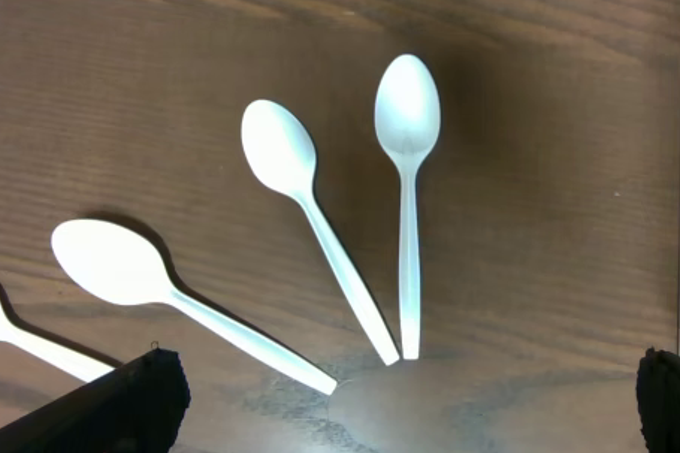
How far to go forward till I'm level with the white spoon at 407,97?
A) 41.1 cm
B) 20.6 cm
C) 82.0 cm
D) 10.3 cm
B
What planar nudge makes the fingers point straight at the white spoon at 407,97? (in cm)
0.1 cm right / 0.5 cm up
